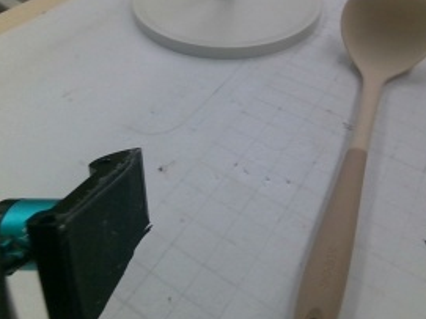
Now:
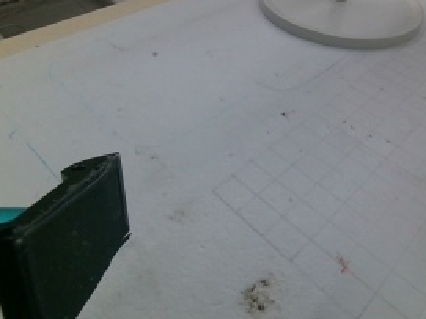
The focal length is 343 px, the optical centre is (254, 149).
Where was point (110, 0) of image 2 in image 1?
[0, 5]
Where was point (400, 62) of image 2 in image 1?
[299, 66]
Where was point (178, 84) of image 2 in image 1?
[24, 150]
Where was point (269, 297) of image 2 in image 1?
out of view
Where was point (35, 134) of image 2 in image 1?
out of view
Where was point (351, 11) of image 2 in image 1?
[240, 10]
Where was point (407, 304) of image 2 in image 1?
out of view
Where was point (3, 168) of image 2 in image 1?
out of view
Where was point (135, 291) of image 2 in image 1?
out of view
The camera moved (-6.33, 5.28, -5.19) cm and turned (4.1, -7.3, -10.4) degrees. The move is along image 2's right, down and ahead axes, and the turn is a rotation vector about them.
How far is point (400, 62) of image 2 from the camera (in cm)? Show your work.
Match in image 1: (299, 66)
Lens distortion: small
With the camera's turn undone = (299, 66) rotated by (-4.1, 7.3, 10.4) degrees = (356, 103)
Disparity in x = 356 - 400 = -44 px
Pixels from centre = 356 - 254 = 102 px
Depth = (focal length * move right - pixels from centre * move ahead) / disparity = (343 * (-6.33) - 102 * (-5.19)) / (-44) = (-2171.19 - (-529.38)) / (-44) = -1641.81 / (-44) = 37.3 cm
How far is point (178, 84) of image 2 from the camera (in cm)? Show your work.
Match in image 1: (24, 150)
Lens distortion: small
With the camera's turn undone = (24, 150) rotated by (-4.1, 7.3, 10.4) degrees = (84, 139)
Disparity in x = 84 - 178 = -94 px
Pixels from centre = 84 - 254 = -170 px
Depth = (focal length * move right - pixels from centre * move ahead) / disparity = (343 * (-6.33) - (-170) * (-5.19)) / (-94) = (-2171.19 - 882.3) / (-94) = -3053.49 / (-94) = 32.5 cm
